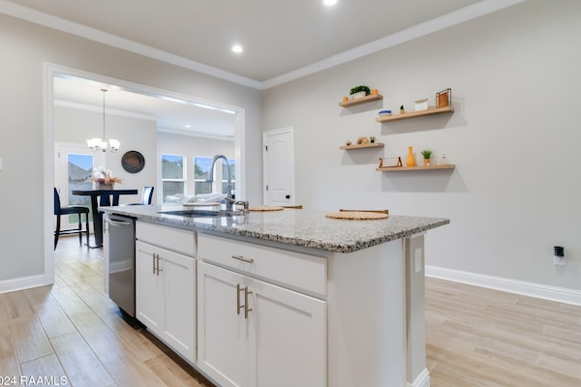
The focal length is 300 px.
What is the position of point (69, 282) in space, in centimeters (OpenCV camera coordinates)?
(-230, 93, 316)

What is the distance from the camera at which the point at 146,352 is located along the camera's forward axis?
185 cm

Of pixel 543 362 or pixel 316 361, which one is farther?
pixel 543 362

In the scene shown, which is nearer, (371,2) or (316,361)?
(316,361)

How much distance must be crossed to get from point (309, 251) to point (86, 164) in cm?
718

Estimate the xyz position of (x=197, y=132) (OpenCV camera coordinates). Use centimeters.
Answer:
(-275, -181, 894)

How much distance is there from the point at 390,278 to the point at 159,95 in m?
3.86

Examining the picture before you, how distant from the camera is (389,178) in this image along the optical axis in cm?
366

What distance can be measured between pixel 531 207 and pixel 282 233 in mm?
2745

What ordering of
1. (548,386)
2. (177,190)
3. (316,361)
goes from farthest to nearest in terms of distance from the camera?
(177,190) > (548,386) > (316,361)

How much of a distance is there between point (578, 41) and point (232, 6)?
308 centimetres

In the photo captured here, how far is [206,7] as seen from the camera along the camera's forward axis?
9.88ft

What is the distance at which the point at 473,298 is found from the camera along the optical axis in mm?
2718

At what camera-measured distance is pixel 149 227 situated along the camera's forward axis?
6.48 feet

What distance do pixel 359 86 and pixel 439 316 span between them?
9.01 ft

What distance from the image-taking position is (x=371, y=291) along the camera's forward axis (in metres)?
1.15

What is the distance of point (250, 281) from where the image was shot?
1.25 metres

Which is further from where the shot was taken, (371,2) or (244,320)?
(371,2)

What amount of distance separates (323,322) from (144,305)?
1.52m

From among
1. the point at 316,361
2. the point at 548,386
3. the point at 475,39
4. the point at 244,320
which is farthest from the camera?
the point at 475,39

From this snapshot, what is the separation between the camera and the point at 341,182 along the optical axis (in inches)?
163

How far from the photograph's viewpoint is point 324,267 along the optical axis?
992 millimetres

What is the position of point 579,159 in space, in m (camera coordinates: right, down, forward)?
(2.42, -0.29, 2.54)
